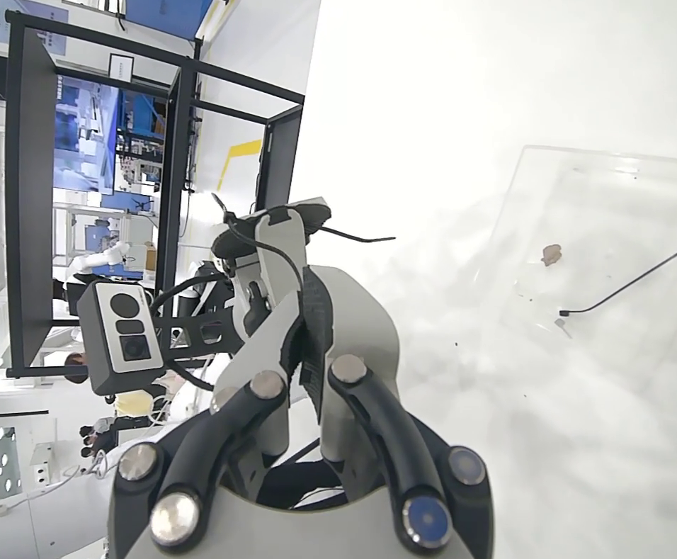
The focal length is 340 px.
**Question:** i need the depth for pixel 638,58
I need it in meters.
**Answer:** 0.181 m

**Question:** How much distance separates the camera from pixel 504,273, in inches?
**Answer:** 9.9 in

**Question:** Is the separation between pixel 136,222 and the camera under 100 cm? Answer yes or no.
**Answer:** no

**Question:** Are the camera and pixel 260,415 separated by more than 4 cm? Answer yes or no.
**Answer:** yes

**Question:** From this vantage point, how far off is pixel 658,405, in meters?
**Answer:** 0.179 m

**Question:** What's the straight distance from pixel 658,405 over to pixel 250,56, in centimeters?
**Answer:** 276.0 cm

